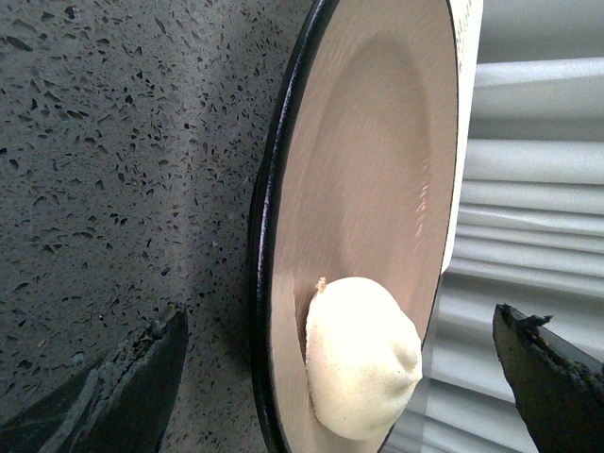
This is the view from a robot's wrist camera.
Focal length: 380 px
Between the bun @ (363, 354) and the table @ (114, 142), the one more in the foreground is the table.
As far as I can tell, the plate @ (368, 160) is 20 centimeters from the camera.
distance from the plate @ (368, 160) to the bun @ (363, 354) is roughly 11 centimeters
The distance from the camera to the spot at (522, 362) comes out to 9 centimeters.
